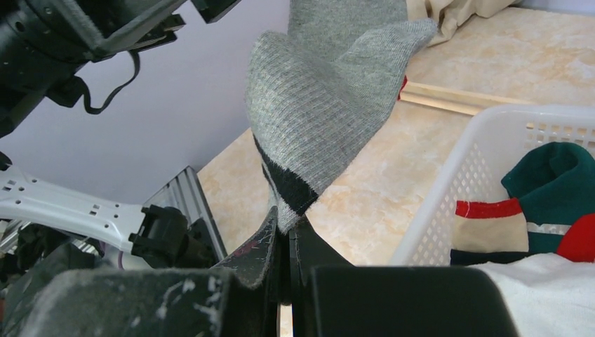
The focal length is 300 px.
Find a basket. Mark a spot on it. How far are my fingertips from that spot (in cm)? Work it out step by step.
Where the fingertips would meet: pixel (289, 212), depth ≈ 14.9 cm
Basket: pixel (511, 129), depth ≈ 33.4 cm
Ahead = object depth − fingertip depth = 33.4 − 14.9 = 18.5 cm
Right of the fingertips ≈ 24.2 cm
Down from the fingertips ≈ -6.6 cm
Total distance = √(ahead² + right² + down²) = √(18.5² + 24.2² + (-6.6)²) = 31.2 cm
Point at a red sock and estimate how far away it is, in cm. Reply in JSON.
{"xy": [577, 245], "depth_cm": 27.5}
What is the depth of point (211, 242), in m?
0.583
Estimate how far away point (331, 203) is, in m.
0.507
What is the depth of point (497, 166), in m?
0.352
